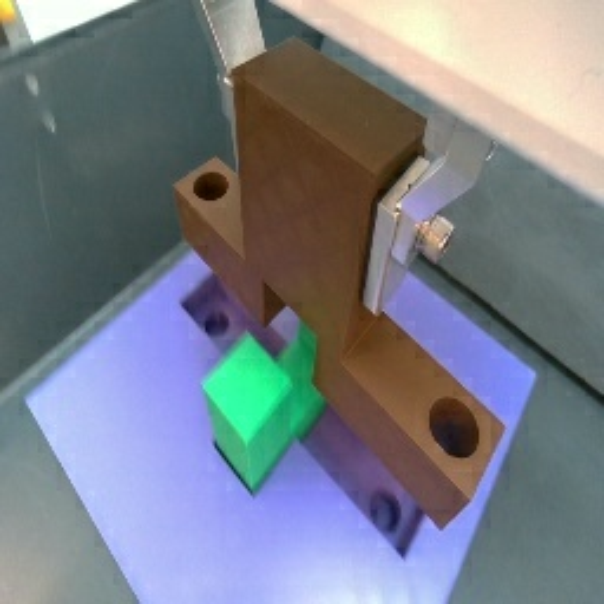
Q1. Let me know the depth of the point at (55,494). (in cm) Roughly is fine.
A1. 24 cm

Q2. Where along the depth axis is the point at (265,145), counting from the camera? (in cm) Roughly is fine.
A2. 12 cm

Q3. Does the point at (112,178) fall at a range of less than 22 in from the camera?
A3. yes

